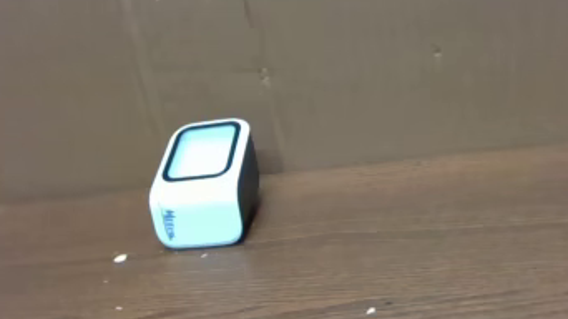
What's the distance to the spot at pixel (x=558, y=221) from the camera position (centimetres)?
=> About 43.9 centimetres from the camera.
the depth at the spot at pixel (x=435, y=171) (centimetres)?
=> Its depth is about 57.4 centimetres.
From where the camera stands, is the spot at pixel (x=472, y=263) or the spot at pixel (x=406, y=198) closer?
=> The spot at pixel (x=472, y=263) sits closer.
